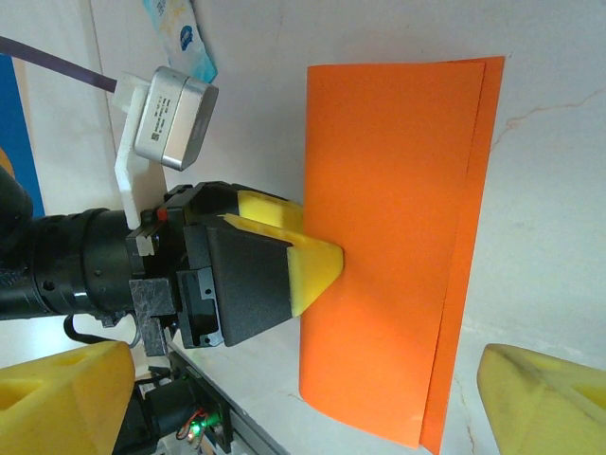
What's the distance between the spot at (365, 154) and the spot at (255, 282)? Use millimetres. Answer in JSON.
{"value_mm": 85}
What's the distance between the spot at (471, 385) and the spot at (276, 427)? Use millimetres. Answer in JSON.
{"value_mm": 233}
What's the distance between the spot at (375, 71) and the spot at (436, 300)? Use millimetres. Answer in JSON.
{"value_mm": 115}
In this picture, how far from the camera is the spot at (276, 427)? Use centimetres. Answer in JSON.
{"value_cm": 34.8}
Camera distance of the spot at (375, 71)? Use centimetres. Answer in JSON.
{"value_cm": 18.1}
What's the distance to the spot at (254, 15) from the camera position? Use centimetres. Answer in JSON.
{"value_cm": 26.0}
